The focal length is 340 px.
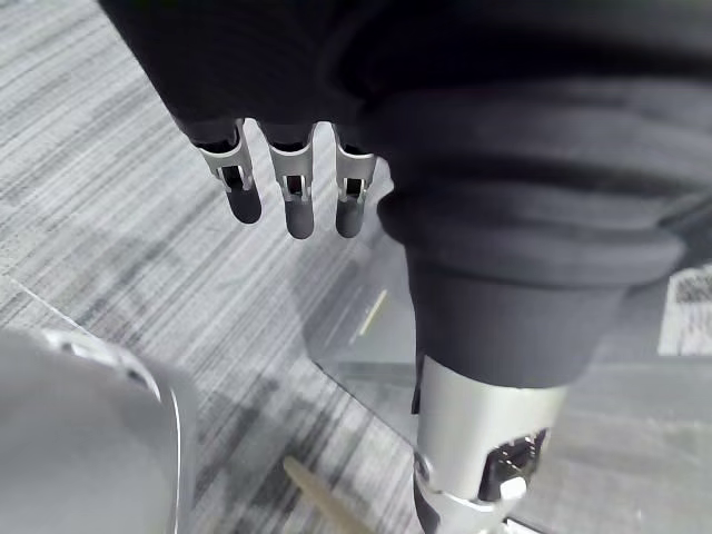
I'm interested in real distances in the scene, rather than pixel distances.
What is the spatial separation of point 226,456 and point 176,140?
1.737ft

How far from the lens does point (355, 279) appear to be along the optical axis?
27.08 inches

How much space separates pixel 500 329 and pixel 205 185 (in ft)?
2.088

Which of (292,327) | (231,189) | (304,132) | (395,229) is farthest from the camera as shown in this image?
(292,327)

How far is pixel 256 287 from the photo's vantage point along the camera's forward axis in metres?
0.596

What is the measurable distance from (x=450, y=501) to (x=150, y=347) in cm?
55.0

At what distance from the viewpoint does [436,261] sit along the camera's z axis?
0.054 m

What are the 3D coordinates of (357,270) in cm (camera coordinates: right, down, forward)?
(-1.4, -1.4, 69.3)

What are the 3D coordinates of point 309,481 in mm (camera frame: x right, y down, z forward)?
(-91, 339, 561)

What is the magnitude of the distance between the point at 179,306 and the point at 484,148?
58.6 centimetres

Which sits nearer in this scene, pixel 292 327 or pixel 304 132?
pixel 304 132

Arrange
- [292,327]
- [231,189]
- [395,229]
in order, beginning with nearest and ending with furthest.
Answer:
[395,229], [231,189], [292,327]

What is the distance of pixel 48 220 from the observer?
48.1 cm

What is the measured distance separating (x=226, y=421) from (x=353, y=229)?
47.7 centimetres

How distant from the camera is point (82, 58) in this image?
534 millimetres

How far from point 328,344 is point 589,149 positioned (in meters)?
0.621

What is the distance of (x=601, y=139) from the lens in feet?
0.129

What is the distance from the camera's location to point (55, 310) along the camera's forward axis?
0.468m

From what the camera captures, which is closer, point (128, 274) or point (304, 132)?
point (304, 132)

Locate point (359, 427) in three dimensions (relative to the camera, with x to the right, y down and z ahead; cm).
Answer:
(-0.8, 28.4, 63.6)

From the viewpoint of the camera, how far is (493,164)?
0.143ft

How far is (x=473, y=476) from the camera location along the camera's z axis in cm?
7.4
